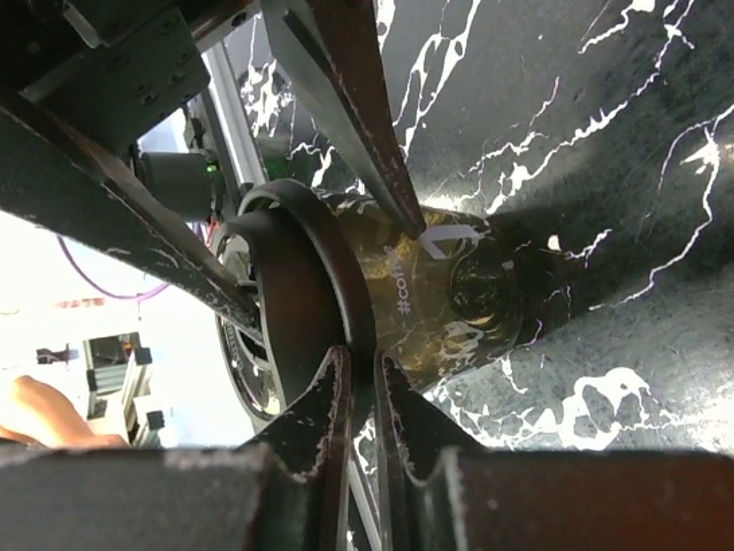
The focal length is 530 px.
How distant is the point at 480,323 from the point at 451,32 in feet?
0.44

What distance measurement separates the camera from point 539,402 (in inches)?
8.27

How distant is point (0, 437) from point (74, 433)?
0.15 meters

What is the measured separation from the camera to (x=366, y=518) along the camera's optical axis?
0.33 meters

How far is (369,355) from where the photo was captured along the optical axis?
14.6 centimetres

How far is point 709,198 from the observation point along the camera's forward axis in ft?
0.50

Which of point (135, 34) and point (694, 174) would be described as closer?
point (135, 34)

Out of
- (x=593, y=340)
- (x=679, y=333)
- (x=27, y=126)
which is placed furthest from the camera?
(x=593, y=340)

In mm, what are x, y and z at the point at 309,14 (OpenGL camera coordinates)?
(-12, 57, -116)

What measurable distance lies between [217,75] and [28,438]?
87.7cm

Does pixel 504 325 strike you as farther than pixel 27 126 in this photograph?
Yes

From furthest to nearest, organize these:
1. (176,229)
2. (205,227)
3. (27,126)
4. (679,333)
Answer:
(205,227) → (679,333) → (176,229) → (27,126)

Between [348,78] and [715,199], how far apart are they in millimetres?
111

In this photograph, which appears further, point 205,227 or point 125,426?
point 125,426

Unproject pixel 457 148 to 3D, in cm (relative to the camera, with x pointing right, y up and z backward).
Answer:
(4.1, 5.7, -23.7)

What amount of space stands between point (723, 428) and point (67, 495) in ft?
0.58

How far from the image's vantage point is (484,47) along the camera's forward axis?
219mm

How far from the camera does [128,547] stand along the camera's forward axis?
3.0cm

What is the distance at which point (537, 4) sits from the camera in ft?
0.64

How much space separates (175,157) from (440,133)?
11.54 inches

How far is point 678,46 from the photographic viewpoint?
156 millimetres

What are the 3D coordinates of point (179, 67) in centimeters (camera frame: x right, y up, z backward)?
(-5.4, 5.9, -15.2)

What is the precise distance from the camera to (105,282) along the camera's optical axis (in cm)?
81.2
